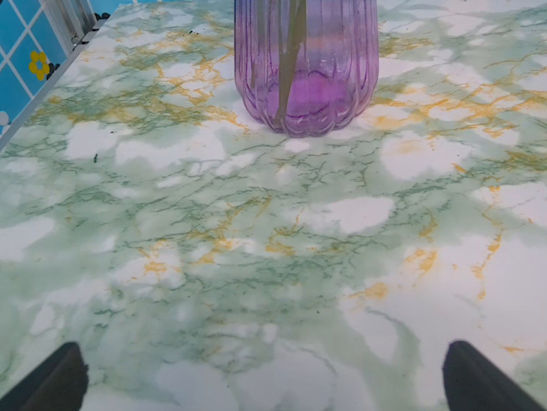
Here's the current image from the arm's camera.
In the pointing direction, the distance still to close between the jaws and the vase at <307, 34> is 18 cm.
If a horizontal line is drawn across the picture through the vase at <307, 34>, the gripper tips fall below it.
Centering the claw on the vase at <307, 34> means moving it 3 cm to the right and 4 cm up.
